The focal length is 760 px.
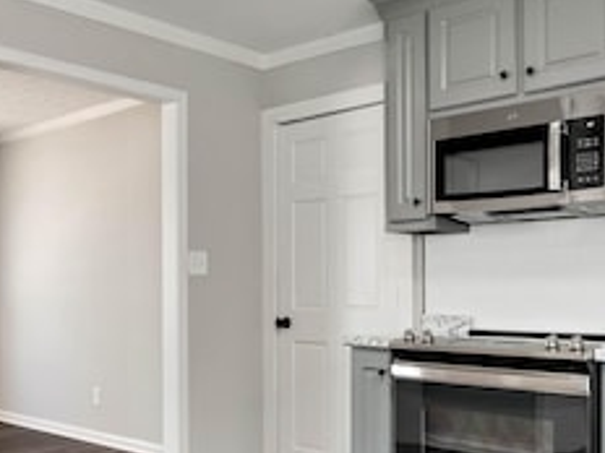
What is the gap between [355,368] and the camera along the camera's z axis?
3285mm

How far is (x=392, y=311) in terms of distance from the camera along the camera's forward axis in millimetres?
3835

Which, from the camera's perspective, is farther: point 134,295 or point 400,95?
point 134,295

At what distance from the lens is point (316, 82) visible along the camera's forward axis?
4.25 meters

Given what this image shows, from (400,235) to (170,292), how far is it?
1.22 m

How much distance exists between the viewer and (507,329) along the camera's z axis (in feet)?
11.2

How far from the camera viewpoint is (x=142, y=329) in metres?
5.28

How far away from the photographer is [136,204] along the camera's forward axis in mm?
5366

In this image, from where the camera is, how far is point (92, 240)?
18.7 ft

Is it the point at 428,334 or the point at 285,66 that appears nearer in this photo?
the point at 428,334

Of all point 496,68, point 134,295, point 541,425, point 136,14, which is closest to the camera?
point 541,425

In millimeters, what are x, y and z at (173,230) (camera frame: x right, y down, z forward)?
(-680, 31, 3971)

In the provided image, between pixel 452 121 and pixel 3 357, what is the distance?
475 cm

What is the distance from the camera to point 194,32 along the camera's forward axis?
4078mm

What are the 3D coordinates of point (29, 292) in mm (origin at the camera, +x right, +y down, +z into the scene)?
(-2255, 561, 6193)

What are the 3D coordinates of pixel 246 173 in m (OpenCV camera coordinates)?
(-0.32, -0.29, 4.35)

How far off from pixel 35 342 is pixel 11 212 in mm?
1160

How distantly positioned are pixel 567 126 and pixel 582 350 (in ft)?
2.85

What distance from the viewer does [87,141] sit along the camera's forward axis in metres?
5.81

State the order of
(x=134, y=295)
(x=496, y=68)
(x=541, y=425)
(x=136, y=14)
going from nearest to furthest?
(x=541, y=425) → (x=496, y=68) → (x=136, y=14) → (x=134, y=295)

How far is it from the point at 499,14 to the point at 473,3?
133 mm

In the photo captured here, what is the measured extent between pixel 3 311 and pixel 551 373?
16.9 ft

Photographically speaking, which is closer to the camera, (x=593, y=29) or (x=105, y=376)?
(x=593, y=29)
